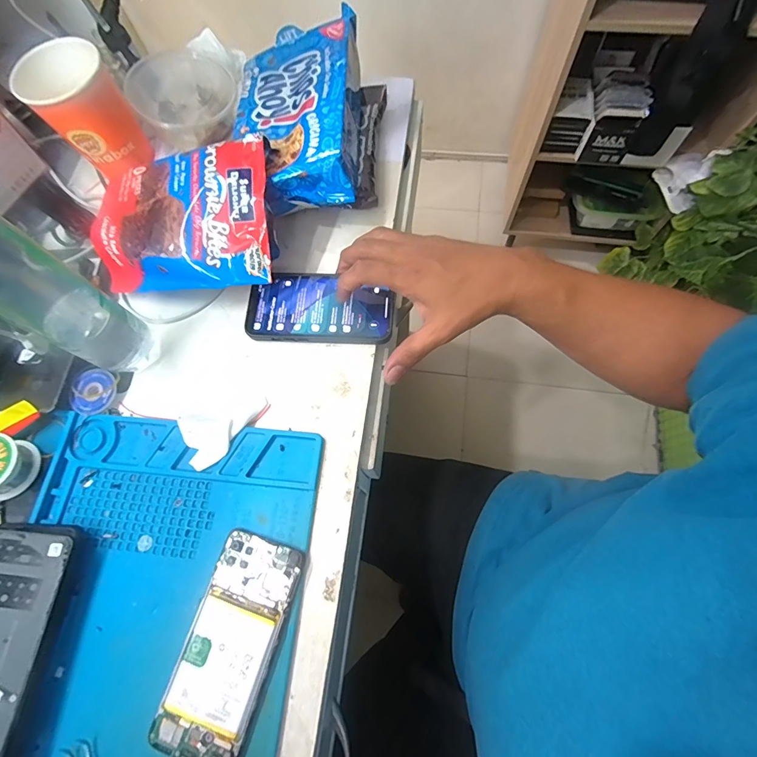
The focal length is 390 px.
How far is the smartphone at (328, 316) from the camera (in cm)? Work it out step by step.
Edges: (247, 306), (393, 312)
Real size parallel to the image plane ≈ 15.1 cm
Size in the image = √((393 - 247)² + (312 - 306)²) = 146 px
Depth = focal length · real size / size in the image = 390 · 15.1 / 146 = 40.3 cm
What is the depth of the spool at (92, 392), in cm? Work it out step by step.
Edges: (69, 392), (117, 392)
Real size parallel to the image plane ≈ 4.7 cm
Size in the image = 117 - 69 = 48 px
Depth = focal length · real size / size in the image = 390 · 4.7 / 48 = 38.2 cm
